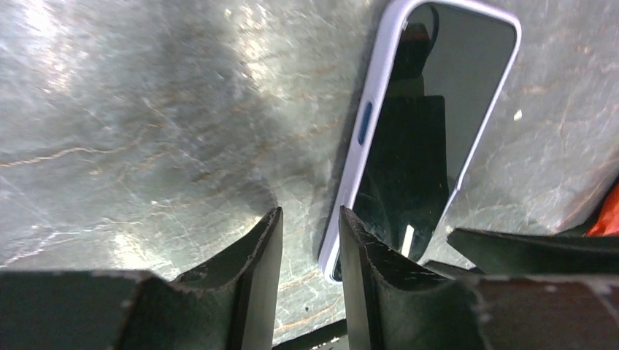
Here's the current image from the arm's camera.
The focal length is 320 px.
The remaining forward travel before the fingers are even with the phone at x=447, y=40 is 4.5 centimetres.
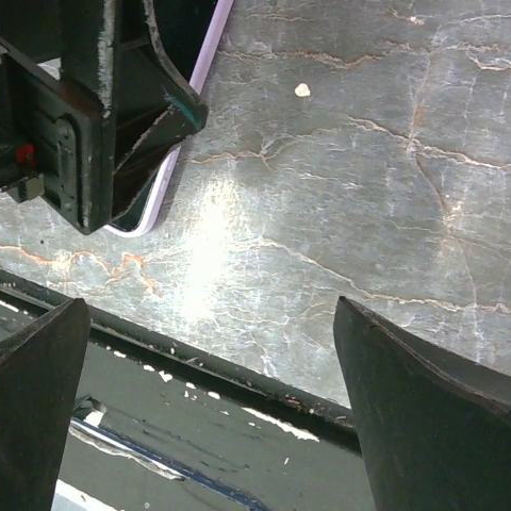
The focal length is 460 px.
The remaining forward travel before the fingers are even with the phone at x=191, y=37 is 14.2 centimetres.
